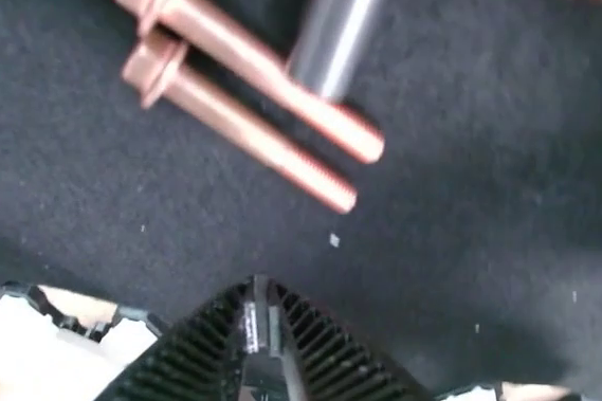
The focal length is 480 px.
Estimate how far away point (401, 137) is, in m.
0.134
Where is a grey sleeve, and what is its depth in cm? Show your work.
Pixel: (333, 32)
Opposite edges: (306, 17), (365, 41)
Size in pixels = sqrt((365 - 306)**2 + (41 - 17)**2) = 64 px
Physical size ~ 1.5 cm
Depth = focal length * physical size / size in pixels = 480 * 1.5 / 64 = 11.2 cm
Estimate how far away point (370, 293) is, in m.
0.179
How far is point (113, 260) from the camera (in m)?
0.196
